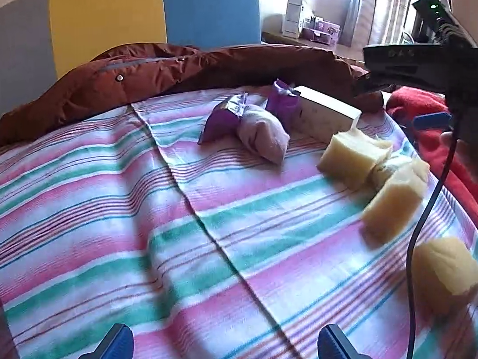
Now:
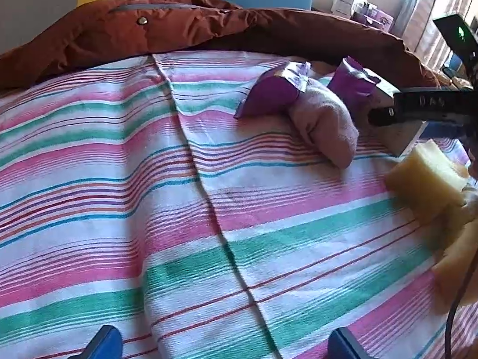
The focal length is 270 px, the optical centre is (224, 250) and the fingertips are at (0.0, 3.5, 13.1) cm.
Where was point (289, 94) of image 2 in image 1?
[232, 120]
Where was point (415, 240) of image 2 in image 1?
[346, 202]
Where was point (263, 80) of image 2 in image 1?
[213, 113]
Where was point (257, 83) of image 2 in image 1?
[210, 116]
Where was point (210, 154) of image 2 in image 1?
[183, 169]
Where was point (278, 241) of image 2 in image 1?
[233, 213]
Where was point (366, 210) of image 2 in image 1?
[299, 188]
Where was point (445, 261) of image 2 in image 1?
[369, 208]
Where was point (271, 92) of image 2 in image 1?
[220, 121]
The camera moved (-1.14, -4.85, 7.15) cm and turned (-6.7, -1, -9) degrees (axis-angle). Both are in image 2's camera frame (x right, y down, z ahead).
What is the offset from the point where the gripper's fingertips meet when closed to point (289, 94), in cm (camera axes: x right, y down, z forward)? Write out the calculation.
Match in image 1: (232, 120)
Lens distortion: too large to triangulate
Depth by eye: about 17.6 cm
Right of the camera: about 4.9 cm
Down from the camera: about -11.8 cm
Offset = (right, down, depth) - fingertips = (4.9, -11.8, 17.6) - (0.0, 3.5, 13.1) = (4.9, -15.3, 4.5) cm
Would the fingertips close on that exact spot? no
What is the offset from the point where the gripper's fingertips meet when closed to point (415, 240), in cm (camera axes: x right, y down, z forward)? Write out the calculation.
Match in image 1: (346, 202)
Lens distortion: too large to triangulate
Depth by eye: about 16.5 cm
Right of the camera: about 14.3 cm
Down from the camera: about -0.7 cm
Offset = (right, down, depth) - fingertips = (14.3, -0.7, 16.5) - (0.0, 3.5, 13.1) = (14.3, -4.2, 3.4) cm
Would the fingertips close on that exact spot? no
